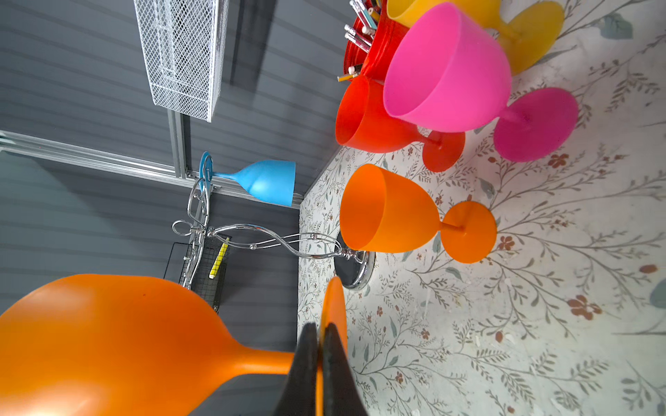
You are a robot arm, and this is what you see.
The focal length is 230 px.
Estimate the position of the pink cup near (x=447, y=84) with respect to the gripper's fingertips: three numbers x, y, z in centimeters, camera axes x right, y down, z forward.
(9.3, -13.1, 7.5)

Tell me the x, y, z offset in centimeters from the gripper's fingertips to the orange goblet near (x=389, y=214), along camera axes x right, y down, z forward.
(6.1, -4.1, 11.1)

